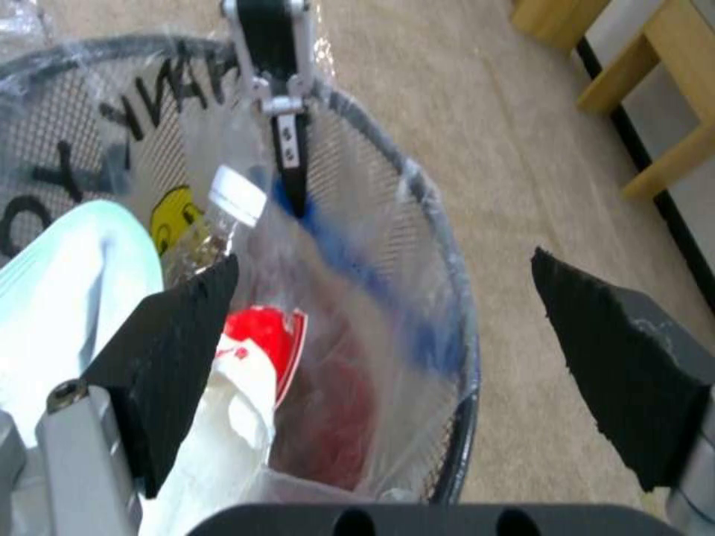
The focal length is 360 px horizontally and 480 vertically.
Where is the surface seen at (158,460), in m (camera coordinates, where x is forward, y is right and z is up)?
(0.077, -0.043, -0.031)

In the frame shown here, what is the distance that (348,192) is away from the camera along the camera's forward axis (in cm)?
25.1

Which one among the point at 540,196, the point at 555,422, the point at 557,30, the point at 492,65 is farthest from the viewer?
the point at 557,30

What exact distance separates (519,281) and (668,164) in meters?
0.835

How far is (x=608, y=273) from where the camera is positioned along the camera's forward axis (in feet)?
3.515

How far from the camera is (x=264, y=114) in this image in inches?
8.68

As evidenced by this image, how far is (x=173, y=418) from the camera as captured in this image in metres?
0.083

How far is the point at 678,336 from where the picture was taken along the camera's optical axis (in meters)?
0.081

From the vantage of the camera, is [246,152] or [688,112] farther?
[688,112]

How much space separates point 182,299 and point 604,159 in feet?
5.451

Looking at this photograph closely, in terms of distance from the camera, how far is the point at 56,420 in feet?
0.209

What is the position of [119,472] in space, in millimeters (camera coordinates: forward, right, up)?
(65, -43, -28)

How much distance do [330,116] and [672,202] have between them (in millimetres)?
1699

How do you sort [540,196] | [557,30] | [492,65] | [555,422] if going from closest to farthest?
1. [555,422]
2. [540,196]
3. [492,65]
4. [557,30]

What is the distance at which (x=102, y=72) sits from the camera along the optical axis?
19.8 centimetres

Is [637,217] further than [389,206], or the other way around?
[637,217]

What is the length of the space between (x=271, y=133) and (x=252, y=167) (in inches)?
0.88

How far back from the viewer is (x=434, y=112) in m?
1.005

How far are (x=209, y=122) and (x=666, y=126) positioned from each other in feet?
6.042

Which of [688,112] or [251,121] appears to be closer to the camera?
[251,121]

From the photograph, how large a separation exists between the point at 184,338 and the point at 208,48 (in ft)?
0.576

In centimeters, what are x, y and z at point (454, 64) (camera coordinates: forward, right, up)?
(116.5, 31.2, 49.2)

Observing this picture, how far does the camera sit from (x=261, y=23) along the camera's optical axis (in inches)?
7.30
